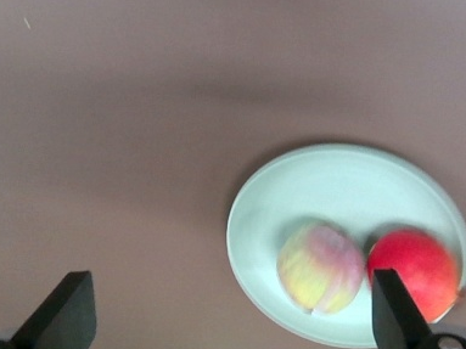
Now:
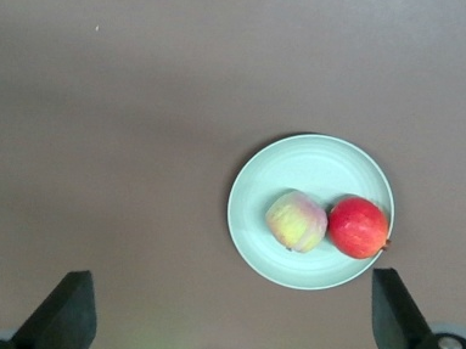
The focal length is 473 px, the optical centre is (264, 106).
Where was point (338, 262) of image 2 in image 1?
hidden
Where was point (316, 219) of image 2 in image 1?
[343, 271]
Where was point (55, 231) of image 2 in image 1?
[47, 259]
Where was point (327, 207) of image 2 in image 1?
[366, 242]
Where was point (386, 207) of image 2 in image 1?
[454, 242]
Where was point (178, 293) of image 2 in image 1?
[193, 331]
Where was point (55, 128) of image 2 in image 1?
[17, 145]
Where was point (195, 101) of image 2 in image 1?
[169, 103]
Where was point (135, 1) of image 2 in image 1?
out of view
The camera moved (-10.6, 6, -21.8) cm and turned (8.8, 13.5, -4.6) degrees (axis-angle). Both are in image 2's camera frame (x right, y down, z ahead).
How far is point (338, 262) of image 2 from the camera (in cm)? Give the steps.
Match in image 1: hidden, so can't triangulate
Depth: about 66.2 cm
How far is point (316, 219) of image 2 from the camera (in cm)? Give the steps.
Match in image 1: (343, 271)
Lens distortion: small
Without the rotation = (343, 271) rotated by (-8.8, -13.5, 4.6) degrees = (215, 358)
Shift in y = 358 - 219 = 139 px
Pixels from centre = 358 - 106 = 252 px
Depth = (focal length * move down - pixels from centre * move ahead) / shift = (473 * 6 - 252 * (-21.8)) / 139 = (2838 - (-5493.6)) / 139 = 8331.6 / 139 = 59.9 cm
